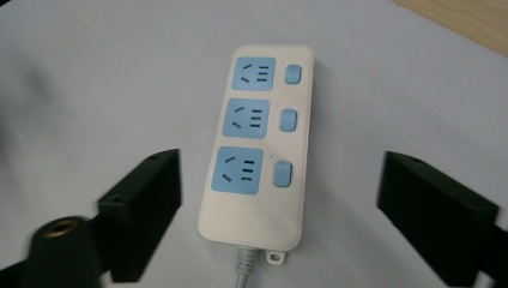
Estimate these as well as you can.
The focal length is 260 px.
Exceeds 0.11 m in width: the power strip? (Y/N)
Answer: N.
